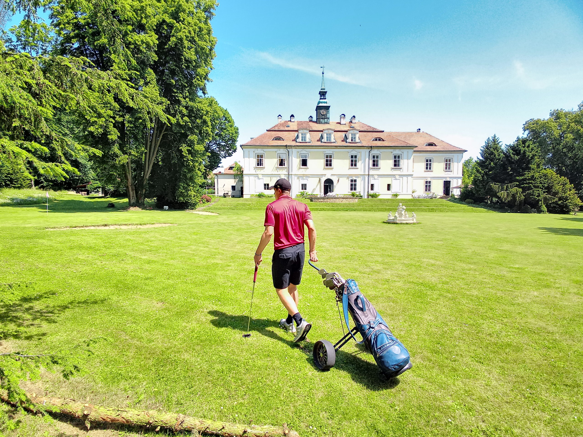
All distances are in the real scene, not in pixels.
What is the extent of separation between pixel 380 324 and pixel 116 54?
2475 cm

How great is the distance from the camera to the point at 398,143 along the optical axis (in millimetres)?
47156

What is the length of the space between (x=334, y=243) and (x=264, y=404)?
8886 mm

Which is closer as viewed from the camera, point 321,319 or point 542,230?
point 321,319

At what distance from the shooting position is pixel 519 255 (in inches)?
377

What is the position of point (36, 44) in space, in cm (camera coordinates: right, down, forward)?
(-407, -277, 477)

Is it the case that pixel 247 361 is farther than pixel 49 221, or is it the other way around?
pixel 49 221

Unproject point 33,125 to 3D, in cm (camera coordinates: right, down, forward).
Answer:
(-294, -106, 341)

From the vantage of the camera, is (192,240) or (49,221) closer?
(192,240)

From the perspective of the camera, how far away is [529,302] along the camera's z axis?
18.2ft

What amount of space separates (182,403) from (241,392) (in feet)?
1.85

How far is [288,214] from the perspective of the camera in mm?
4031

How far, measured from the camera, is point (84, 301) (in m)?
5.11

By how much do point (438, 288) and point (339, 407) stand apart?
14.2ft

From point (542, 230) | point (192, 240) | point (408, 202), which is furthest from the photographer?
point (408, 202)

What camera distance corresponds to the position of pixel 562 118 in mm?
52125

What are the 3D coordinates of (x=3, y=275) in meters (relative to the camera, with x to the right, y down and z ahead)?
(-5.74, 1.13, 5.96)

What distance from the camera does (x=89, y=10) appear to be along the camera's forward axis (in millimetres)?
4320

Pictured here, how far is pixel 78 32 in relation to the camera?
21.0 meters

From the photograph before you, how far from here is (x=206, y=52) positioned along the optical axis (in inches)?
1044

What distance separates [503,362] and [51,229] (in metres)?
14.6

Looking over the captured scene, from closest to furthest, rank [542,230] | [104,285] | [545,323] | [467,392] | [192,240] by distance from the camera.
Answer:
[467,392] < [545,323] < [104,285] < [192,240] < [542,230]

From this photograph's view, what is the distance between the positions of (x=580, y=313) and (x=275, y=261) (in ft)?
17.5
